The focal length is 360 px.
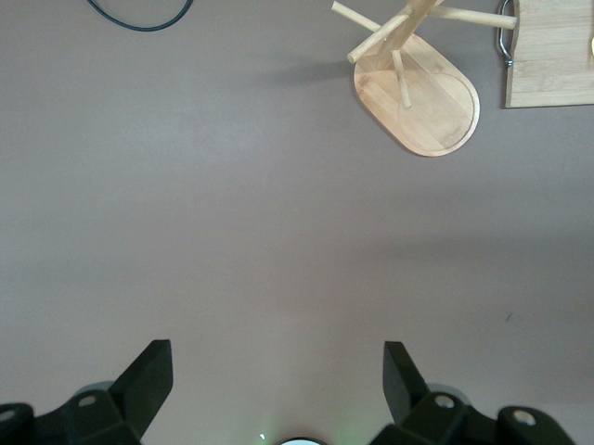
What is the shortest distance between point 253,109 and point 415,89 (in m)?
0.260

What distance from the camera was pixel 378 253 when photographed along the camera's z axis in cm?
62.7

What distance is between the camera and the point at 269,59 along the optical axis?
57.6 cm

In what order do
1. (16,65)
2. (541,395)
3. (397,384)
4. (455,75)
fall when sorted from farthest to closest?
(541,395) > (16,65) > (455,75) > (397,384)

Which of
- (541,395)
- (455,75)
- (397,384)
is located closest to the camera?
(397,384)

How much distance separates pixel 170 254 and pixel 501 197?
22.90 inches

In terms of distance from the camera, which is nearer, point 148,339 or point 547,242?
point 547,242

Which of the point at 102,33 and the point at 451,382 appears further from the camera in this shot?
the point at 451,382

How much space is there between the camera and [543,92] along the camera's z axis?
0.548m

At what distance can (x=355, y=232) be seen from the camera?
2.040 feet

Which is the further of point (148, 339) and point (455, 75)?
point (148, 339)

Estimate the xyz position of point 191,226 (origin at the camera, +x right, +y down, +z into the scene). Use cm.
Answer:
(-19.2, 0.0, 63.7)

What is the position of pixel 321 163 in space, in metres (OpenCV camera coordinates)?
(0.036, -0.105, 0.603)

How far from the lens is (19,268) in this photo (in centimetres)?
67.1

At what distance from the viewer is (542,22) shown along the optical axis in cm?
52.9

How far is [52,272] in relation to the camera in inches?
26.32

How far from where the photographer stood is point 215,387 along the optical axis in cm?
69.6

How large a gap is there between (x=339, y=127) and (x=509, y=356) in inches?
20.20

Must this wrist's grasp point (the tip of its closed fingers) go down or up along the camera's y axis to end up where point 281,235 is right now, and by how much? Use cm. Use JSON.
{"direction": "up", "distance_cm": 4.6}

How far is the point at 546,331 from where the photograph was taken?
2.089ft

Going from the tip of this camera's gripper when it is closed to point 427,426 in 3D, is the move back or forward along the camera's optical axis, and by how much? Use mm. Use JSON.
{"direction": "back", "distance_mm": 71}

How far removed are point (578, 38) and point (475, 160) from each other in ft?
0.717

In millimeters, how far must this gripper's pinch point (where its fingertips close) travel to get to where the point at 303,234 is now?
466

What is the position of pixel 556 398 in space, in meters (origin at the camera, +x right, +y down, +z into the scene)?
(0.474, 0.318, 0.660)

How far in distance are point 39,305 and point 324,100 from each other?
2.145ft

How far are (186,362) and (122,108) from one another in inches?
18.79

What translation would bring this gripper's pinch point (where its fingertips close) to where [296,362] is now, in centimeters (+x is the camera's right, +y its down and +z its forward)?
(0.4, 19.5, 51.2)
